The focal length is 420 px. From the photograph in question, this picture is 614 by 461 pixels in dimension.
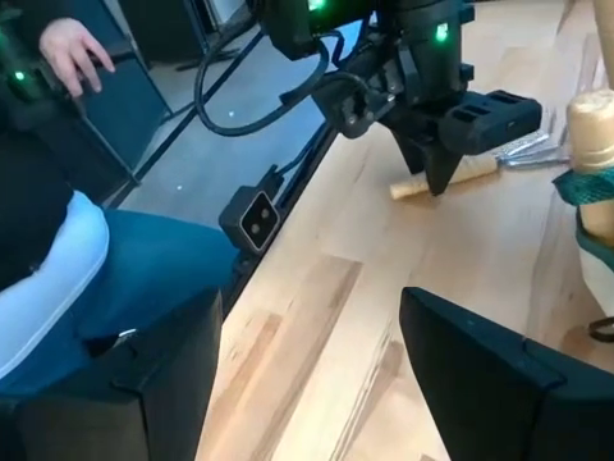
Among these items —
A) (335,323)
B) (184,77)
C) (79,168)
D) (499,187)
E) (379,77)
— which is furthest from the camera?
(184,77)

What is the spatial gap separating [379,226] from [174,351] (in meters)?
0.32

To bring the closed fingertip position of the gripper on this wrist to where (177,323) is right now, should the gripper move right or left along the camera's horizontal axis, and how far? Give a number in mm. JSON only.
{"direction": "left", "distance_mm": 29}

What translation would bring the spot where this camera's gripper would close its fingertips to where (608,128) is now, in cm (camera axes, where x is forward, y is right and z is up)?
(5.2, 10.9, 5.7)

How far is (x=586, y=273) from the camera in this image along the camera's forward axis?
227 millimetres

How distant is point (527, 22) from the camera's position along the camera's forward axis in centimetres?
49.8

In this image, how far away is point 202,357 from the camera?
0.09m

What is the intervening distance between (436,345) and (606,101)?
5.07 inches

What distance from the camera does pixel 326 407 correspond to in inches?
11.57

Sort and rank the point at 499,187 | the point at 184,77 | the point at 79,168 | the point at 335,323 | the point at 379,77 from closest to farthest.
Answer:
the point at 379,77
the point at 335,323
the point at 499,187
the point at 79,168
the point at 184,77

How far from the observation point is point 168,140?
2180mm

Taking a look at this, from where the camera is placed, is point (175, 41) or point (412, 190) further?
point (175, 41)

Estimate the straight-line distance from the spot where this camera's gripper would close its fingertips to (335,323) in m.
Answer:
0.23

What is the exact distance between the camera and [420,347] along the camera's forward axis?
9.6 centimetres

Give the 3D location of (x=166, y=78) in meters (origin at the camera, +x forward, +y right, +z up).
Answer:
(2.648, -0.917, 0.991)

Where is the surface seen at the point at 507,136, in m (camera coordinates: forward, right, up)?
(0.268, 0.125, 0.059)

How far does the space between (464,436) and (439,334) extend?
0.02 m

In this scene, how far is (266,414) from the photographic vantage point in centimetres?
30.2

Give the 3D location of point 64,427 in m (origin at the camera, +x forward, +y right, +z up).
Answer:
(0.038, -0.023, -0.019)

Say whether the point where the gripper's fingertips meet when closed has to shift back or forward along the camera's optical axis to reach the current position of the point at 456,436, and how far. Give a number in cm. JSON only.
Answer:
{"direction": "back", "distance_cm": 2.7}

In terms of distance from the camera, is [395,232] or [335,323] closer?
[335,323]

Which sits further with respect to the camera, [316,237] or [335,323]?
[316,237]

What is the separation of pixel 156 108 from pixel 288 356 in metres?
2.25

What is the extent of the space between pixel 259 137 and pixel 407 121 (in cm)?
168.8

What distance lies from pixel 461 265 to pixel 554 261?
0.06 m

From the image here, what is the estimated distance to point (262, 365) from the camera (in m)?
0.33

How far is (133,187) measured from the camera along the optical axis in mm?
2002
